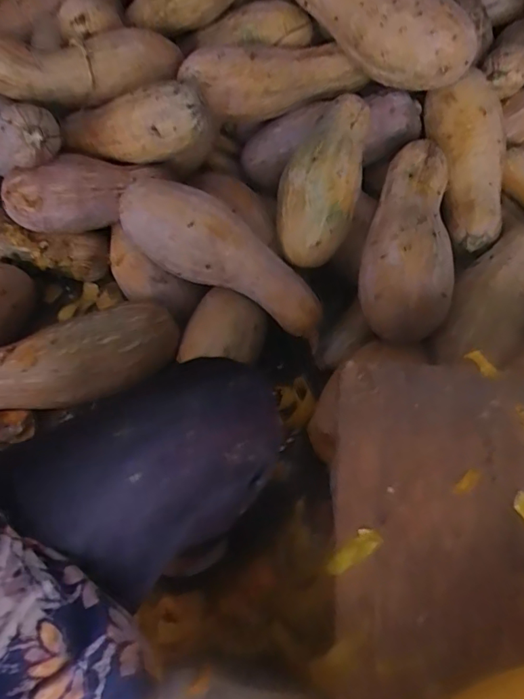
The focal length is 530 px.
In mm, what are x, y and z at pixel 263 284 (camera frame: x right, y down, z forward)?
(2, -99, 799)

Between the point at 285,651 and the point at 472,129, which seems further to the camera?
the point at 472,129

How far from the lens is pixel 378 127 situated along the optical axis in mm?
932

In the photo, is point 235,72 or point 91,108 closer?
point 235,72

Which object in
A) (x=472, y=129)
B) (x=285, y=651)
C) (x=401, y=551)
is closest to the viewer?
(x=401, y=551)

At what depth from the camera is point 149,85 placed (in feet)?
2.742

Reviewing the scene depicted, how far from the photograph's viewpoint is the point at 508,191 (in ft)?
2.964

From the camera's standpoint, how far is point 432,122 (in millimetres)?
893

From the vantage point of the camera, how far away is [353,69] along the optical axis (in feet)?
3.037

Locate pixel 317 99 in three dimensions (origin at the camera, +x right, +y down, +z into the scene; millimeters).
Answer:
(98, -445, 937)

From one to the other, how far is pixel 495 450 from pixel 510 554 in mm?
90

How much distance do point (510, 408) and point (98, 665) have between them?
0.411 m

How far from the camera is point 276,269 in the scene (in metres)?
0.801

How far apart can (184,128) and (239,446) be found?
600mm

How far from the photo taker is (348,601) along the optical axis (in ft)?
1.441

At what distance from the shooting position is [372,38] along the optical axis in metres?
0.807

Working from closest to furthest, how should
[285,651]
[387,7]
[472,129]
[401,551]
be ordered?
1. [401,551]
2. [285,651]
3. [387,7]
4. [472,129]

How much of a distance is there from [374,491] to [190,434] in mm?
190

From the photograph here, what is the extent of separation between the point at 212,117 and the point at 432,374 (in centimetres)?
53.5

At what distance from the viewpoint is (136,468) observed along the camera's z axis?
373 mm

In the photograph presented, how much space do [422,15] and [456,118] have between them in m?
0.167

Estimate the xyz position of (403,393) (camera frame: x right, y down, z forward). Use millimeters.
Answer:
(138, 43, 516)

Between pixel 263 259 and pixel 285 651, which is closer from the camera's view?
pixel 285 651
